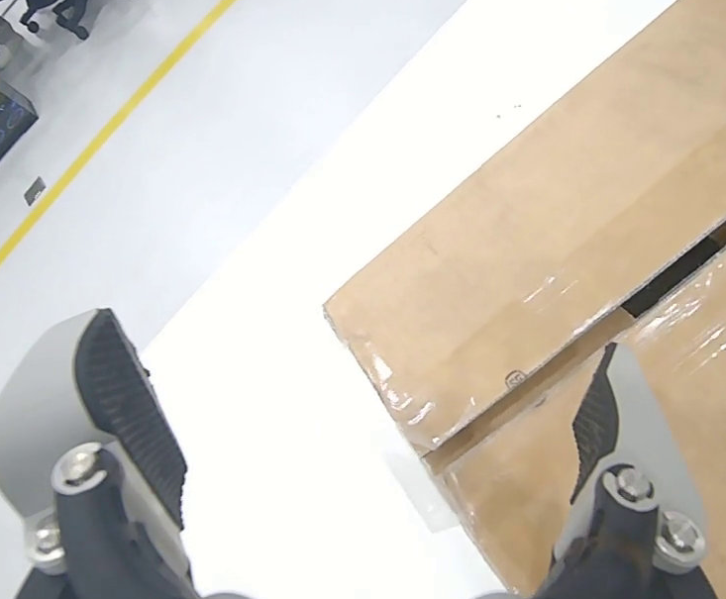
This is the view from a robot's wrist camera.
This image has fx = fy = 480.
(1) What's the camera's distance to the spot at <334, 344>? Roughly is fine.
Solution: approximately 46cm
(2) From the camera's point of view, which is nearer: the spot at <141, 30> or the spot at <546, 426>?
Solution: the spot at <546, 426>
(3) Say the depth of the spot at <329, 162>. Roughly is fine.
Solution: approximately 55cm
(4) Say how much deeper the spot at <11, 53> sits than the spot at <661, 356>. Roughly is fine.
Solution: approximately 256cm
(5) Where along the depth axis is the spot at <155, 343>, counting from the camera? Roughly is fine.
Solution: approximately 56cm
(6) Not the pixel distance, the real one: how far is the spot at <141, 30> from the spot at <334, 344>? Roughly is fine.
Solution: approximately 240cm
